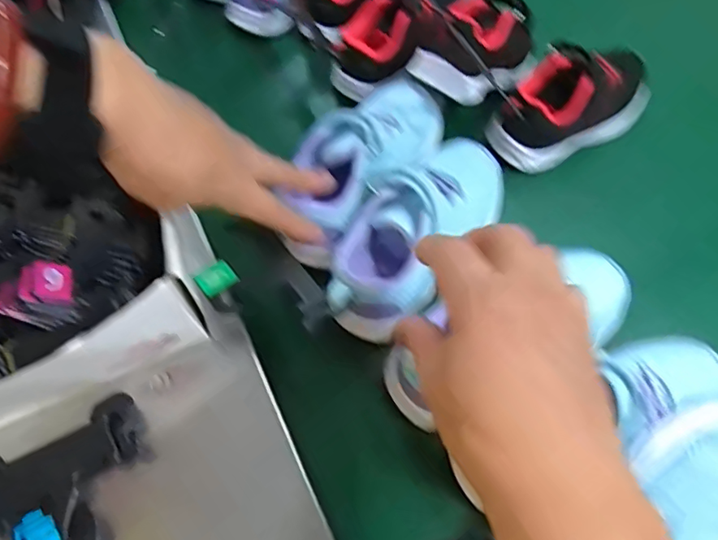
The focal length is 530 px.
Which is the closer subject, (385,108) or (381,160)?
(381,160)

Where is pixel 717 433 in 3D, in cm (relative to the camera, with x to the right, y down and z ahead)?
(19.8, 9.1, 29.3)

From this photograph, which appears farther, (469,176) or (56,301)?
(469,176)

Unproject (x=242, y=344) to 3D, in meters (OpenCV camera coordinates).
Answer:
(-0.093, 0.059, 0.421)

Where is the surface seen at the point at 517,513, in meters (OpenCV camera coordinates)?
(0.048, 0.074, 0.160)

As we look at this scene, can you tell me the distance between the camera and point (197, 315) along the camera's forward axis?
351 millimetres

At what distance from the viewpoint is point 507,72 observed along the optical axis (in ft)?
1.539

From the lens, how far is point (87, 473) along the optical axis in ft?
1.058

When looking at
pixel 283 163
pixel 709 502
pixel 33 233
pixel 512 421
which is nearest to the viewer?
pixel 512 421

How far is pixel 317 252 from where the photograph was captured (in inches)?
15.84

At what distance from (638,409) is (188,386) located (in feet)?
1.010

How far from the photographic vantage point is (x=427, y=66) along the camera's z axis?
0.434m

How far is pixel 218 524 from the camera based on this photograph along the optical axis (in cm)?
45.4

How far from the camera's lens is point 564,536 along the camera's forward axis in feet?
0.497

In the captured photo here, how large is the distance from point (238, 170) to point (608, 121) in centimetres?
33.8

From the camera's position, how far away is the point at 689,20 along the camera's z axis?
78.0 cm

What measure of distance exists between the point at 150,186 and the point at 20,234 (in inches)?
3.69

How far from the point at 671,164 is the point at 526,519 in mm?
441

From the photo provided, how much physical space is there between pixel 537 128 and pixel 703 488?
0.932 feet

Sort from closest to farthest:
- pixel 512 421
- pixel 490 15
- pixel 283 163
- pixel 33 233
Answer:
pixel 512 421
pixel 33 233
pixel 283 163
pixel 490 15

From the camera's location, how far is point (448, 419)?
19.4cm

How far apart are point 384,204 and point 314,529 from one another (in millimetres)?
288
